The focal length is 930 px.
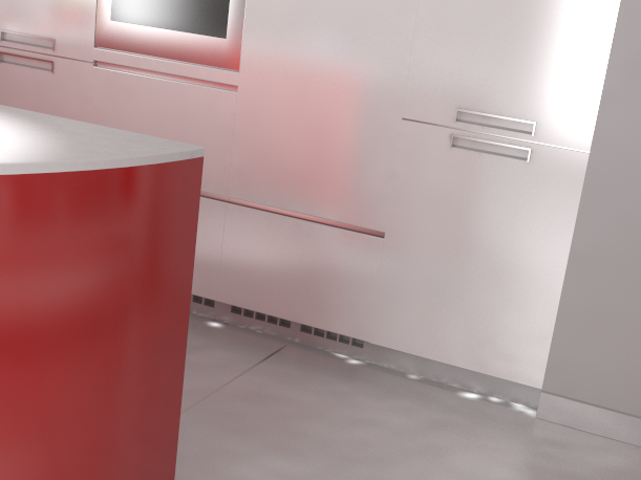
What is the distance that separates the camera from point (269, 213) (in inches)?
127

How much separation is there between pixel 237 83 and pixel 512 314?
47.6 inches

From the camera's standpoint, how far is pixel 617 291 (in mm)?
2795

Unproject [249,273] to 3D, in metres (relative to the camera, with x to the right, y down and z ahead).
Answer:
(-0.25, 0.12, 3.31)

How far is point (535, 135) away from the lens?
2.81m

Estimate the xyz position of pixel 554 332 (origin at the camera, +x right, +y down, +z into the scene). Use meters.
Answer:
(0.74, 0.29, 2.90)

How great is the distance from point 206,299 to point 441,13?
1.37 meters

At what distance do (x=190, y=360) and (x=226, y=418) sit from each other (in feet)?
1.42

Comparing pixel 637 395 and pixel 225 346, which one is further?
pixel 225 346

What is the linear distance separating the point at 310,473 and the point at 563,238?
107cm

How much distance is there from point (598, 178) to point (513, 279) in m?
0.41

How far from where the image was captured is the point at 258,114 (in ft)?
10.4

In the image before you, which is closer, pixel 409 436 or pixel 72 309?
pixel 72 309

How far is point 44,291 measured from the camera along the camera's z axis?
5.36 ft

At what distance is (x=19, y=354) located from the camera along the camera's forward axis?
1.63 meters

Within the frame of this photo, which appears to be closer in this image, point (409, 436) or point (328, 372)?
point (409, 436)

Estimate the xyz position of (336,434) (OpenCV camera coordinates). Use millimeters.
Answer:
(46, 562, 2673)

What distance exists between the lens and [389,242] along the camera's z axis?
3.07 m

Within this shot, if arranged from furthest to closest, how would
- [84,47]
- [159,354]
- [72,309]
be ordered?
1. [84,47]
2. [159,354]
3. [72,309]

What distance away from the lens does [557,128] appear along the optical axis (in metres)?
2.78

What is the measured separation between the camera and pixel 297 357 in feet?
10.5

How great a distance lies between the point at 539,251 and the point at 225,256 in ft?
3.69

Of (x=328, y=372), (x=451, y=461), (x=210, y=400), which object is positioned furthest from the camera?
(x=328, y=372)
